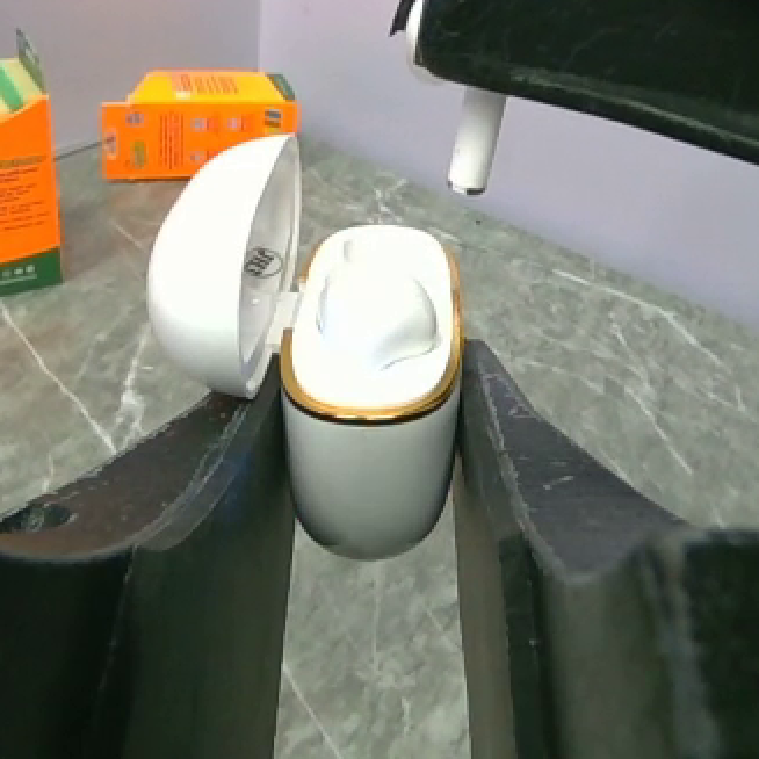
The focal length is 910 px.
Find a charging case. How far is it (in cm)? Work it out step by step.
Position in the image: (367, 330)
Endpoints: (203, 170), (449, 481)
Apparent size = √((449 − 203)² + (481 − 170)²) = 397 px
True size ≈ 5.2 cm
Distance = focal length × true size / apparent size = 910 × 5.2 / 397 = 11.9 cm
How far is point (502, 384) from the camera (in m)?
0.12
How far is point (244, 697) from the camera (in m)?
0.10
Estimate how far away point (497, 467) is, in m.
0.09
